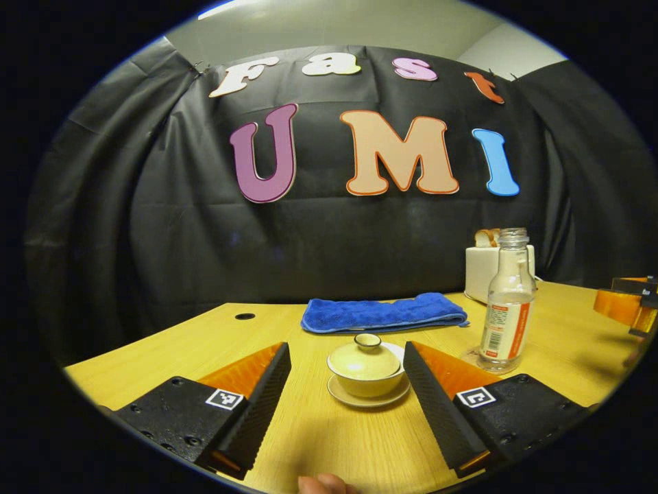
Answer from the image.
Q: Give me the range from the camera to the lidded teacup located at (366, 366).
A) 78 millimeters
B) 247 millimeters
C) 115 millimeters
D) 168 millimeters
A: D
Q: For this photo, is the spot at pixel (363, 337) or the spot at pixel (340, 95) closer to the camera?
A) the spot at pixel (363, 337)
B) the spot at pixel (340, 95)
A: A
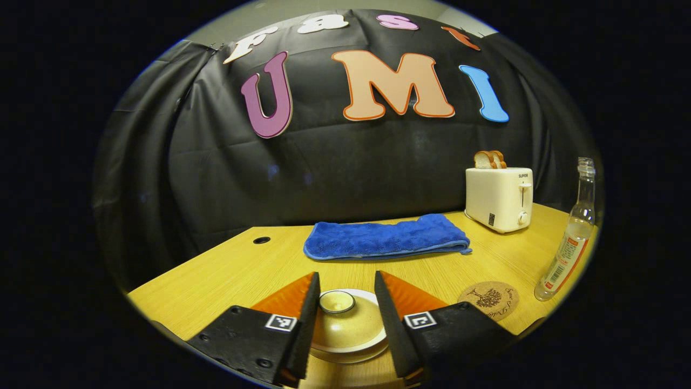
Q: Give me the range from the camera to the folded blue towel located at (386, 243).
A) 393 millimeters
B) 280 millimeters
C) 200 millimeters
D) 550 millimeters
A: B
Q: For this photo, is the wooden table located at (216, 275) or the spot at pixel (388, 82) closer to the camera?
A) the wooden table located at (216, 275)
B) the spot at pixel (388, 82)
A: A
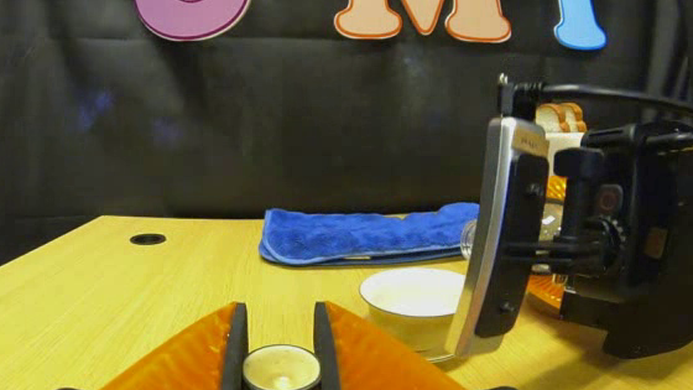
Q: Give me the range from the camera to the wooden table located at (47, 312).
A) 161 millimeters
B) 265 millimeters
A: B
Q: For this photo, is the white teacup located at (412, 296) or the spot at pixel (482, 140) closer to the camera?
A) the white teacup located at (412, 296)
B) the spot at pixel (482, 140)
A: A
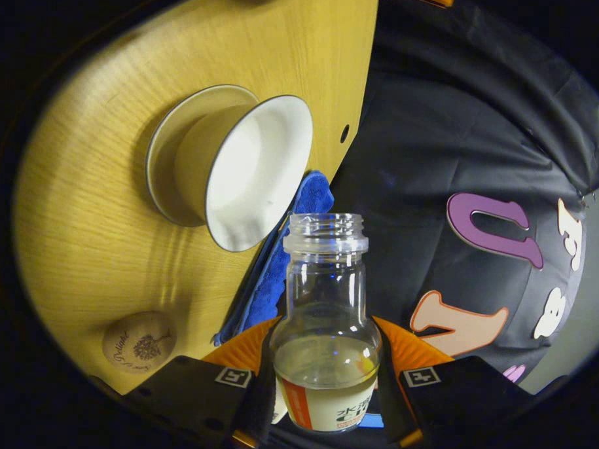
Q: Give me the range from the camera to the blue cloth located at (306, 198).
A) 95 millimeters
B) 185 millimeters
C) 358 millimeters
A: C
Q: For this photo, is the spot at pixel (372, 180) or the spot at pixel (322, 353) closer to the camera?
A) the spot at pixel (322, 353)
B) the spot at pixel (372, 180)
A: A
